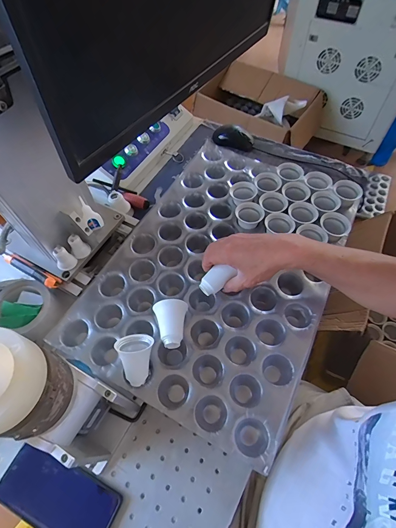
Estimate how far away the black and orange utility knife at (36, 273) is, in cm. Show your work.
Opposite edges: (3, 254), (59, 286)
Real size across the view ≈ 11.1 cm
Apparent size = √((59 - 3)² + (286 - 254)²) = 64 px
Focal length ≈ 300 px
Depth = focal length × real size / apparent size = 300 × 11.1 / 64 = 52.0 cm
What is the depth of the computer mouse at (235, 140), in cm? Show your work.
Opposite edges: (213, 133), (253, 142)
Real size across the view ≈ 10.6 cm
Apparent size = √((253 - 213)² + (142 - 133)²) = 41 px
Depth = focal length × real size / apparent size = 300 × 10.6 / 41 = 77.6 cm
